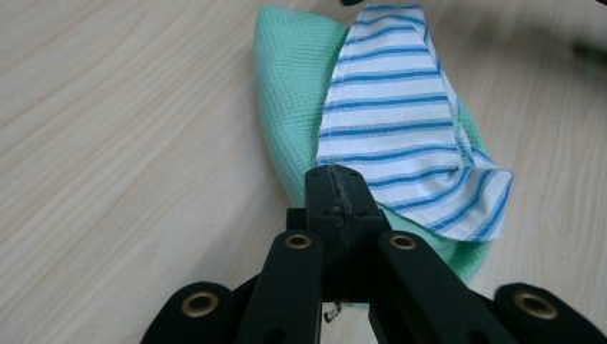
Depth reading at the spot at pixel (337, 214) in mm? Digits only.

81

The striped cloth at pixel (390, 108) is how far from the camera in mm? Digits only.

165

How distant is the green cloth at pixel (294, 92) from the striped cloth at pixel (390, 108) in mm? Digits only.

52

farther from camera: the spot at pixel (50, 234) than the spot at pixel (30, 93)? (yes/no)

no

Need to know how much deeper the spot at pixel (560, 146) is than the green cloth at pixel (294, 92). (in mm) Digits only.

45

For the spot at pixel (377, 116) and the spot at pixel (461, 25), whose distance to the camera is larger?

spot at pixel (461, 25)

